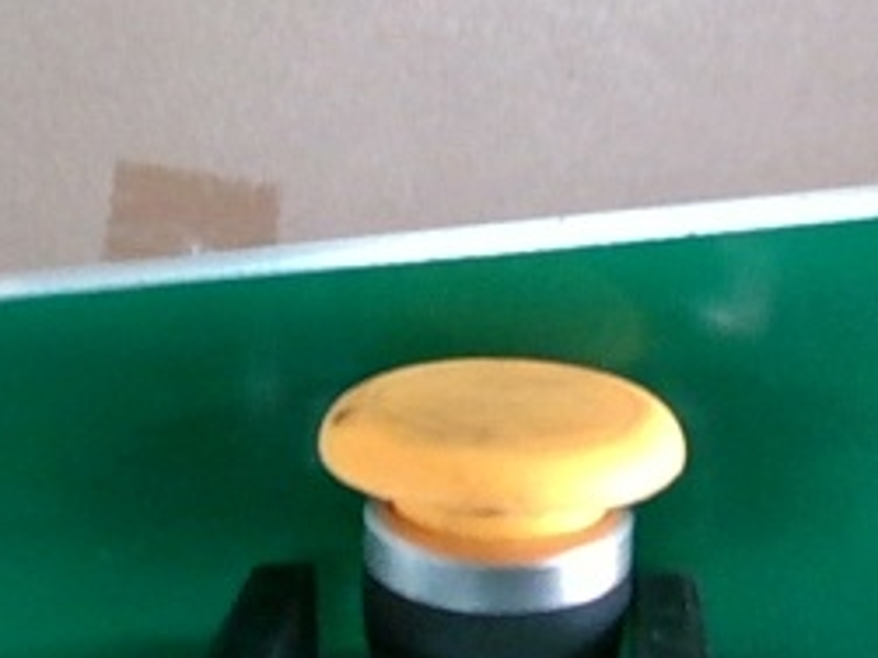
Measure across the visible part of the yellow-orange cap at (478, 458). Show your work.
Real size ≈ 3.7 cm
Endpoints: (323, 458), (683, 458)
Size in the image = 683 - 323 = 360 px
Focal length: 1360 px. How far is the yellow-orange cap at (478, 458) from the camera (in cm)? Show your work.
Depth = focal length · real size / size in the image = 1360 · 3.7 / 360 = 14.0 cm
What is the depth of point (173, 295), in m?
0.167
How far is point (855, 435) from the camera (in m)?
0.170
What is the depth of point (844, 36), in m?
0.239
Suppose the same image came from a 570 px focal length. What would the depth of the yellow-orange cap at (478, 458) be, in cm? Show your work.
Depth = focal length · real size / size in the image = 570 · 3.7 / 360 = 5.9 cm
